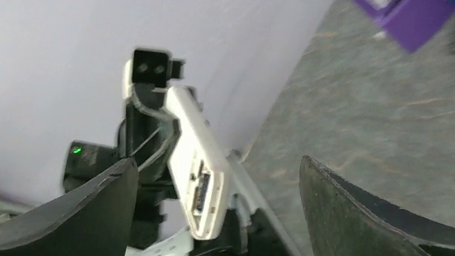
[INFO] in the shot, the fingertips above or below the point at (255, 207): above
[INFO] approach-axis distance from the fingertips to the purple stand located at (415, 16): 32 cm
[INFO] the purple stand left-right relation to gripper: right
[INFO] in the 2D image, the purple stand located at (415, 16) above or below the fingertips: above
